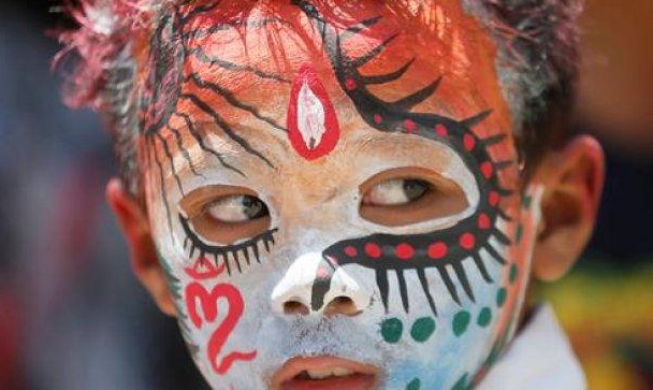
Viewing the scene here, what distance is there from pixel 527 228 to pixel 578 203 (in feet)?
0.74

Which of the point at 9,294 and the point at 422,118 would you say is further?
the point at 9,294

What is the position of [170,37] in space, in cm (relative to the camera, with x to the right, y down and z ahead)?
(-17, -17, 371)

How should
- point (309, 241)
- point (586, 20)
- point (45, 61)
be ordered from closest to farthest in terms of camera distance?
1. point (309, 241)
2. point (586, 20)
3. point (45, 61)

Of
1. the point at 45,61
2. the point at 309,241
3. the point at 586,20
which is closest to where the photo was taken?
the point at 309,241

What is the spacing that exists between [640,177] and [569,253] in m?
3.87

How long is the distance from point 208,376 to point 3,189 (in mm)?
5343

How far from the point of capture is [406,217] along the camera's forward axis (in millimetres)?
3547

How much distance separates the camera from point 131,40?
392 cm

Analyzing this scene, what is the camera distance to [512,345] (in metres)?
3.86

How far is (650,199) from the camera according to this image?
782 centimetres

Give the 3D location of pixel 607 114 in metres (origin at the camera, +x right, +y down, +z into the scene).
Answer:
(0.65, -0.19, 7.89)

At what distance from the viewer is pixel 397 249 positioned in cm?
353

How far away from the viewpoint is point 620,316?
7763 mm

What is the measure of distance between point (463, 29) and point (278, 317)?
0.38 meters

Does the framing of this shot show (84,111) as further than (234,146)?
Yes

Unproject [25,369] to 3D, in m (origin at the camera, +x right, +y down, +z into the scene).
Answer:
(-0.79, 0.46, 8.99)

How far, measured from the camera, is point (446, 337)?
3574mm

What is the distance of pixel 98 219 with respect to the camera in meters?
8.79

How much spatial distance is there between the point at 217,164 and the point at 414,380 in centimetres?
30

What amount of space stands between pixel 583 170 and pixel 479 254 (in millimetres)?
453

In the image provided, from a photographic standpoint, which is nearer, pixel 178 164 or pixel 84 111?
pixel 178 164

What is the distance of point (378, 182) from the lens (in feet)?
11.6
